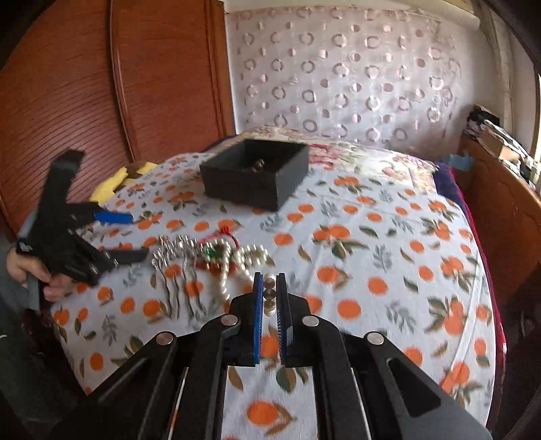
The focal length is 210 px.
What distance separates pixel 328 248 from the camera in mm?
222

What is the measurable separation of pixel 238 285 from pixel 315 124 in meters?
2.142

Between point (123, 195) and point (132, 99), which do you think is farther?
point (132, 99)

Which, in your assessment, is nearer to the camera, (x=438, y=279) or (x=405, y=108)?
(x=438, y=279)

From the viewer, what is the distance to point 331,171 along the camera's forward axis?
36.2 cm

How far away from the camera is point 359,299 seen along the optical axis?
0.170 meters

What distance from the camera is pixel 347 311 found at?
0.534 feet

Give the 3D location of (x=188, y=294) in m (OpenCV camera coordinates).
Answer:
(-0.080, 0.065, 0.188)

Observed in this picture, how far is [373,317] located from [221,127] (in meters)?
1.515

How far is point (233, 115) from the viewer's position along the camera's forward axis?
222.1cm

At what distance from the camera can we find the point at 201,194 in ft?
1.088

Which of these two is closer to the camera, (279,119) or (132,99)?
(132,99)

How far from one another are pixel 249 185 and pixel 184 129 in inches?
41.97

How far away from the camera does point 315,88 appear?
1.692 m

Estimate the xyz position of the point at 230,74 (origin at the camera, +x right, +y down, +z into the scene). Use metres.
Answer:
(-0.449, -1.764, 1.883)

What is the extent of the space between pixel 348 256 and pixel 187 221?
0.709 feet

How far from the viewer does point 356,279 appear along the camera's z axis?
0.188 metres

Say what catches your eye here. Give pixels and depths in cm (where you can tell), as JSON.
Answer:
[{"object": "wooden wardrobe", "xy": [101, 85]}, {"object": "pearl necklace", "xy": [269, 293]}, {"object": "circle-patterned curtain", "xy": [355, 74], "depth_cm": 143.2}]
